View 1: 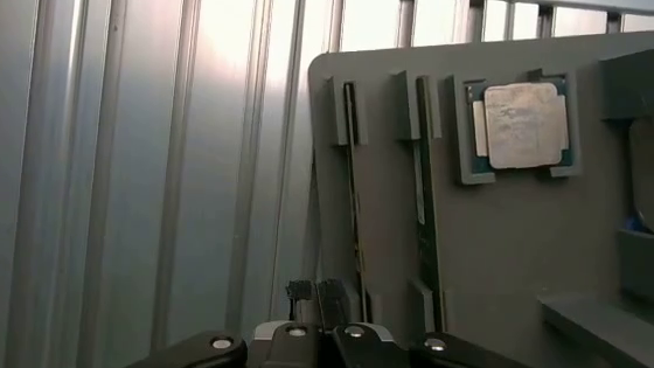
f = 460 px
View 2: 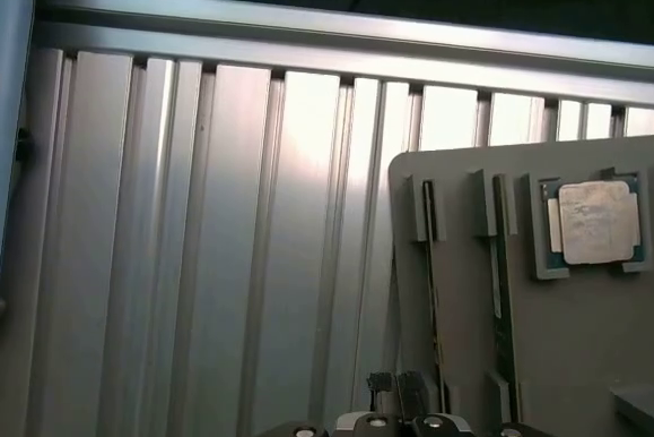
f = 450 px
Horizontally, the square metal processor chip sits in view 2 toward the right.
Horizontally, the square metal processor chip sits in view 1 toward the right.
